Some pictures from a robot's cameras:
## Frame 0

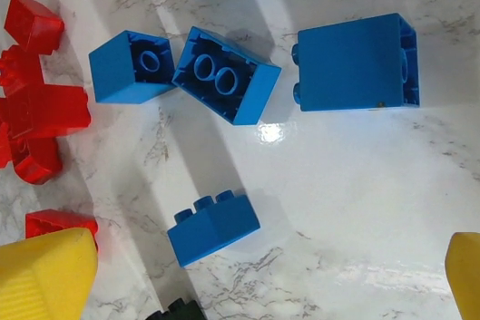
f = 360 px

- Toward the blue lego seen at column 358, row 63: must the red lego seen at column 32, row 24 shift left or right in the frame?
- Right.
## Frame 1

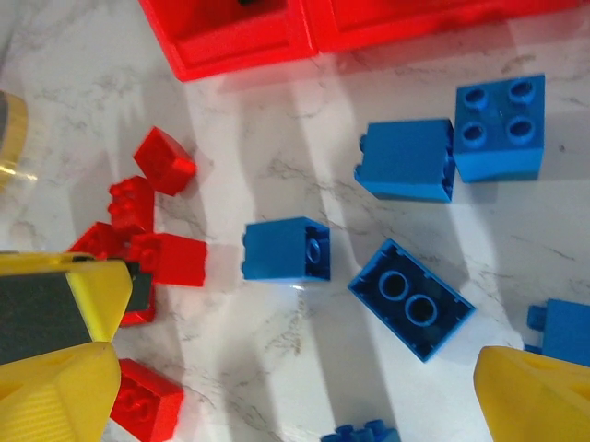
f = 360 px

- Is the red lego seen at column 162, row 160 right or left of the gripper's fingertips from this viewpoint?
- Left.
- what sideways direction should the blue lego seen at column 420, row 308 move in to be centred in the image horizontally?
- Left.
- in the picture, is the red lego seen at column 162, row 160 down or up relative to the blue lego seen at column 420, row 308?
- Up.
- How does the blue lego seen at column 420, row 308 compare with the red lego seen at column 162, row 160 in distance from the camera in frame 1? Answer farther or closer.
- Closer.
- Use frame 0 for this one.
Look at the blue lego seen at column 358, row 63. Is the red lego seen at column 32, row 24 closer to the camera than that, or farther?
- Farther.
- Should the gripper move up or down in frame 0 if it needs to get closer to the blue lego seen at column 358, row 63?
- Up.
